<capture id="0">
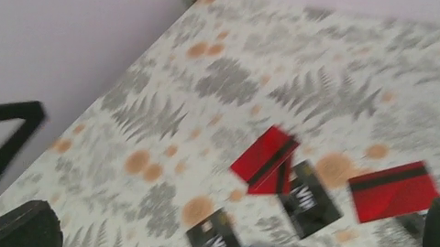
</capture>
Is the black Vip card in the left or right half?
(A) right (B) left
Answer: (A)
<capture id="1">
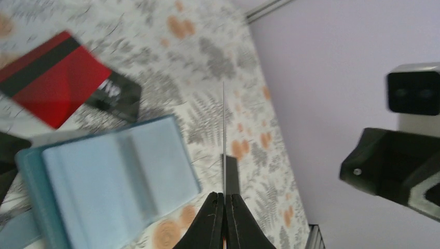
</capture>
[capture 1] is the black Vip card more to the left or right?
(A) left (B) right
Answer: (A)
